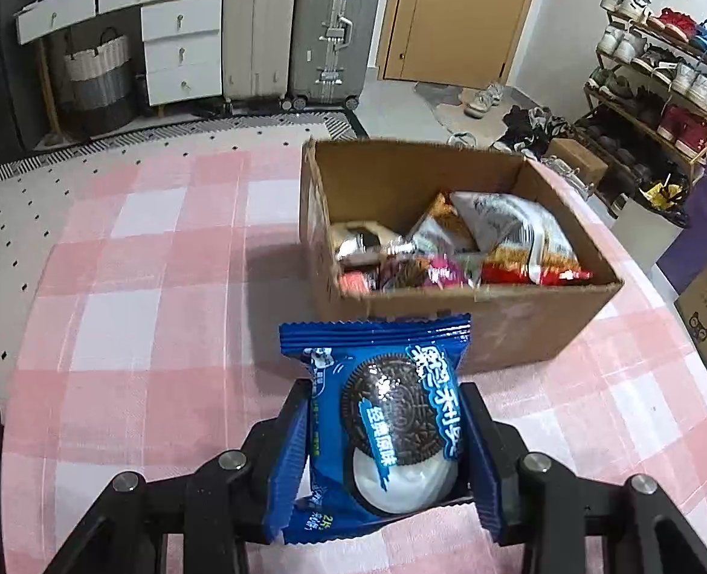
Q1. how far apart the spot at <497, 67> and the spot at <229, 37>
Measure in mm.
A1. 2274 mm

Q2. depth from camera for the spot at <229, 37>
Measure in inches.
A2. 57.2 in

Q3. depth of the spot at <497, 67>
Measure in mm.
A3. 2631 mm

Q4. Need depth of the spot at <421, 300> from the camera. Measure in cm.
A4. 22.0 cm

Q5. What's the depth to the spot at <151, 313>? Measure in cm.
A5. 33.1 cm

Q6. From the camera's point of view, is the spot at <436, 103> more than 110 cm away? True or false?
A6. True

